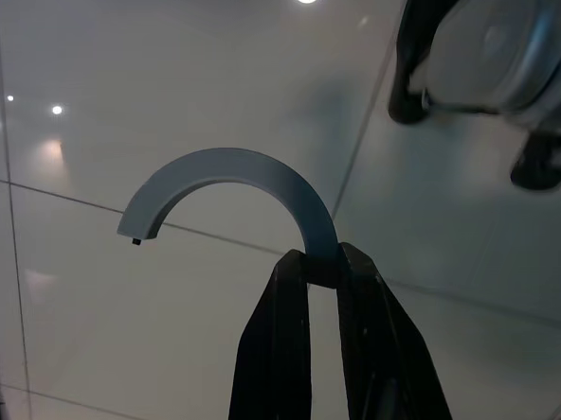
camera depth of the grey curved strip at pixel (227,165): 4.0 in
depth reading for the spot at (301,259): 3.9 in
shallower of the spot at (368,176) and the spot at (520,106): the spot at (520,106)
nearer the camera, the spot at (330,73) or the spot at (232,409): the spot at (232,409)
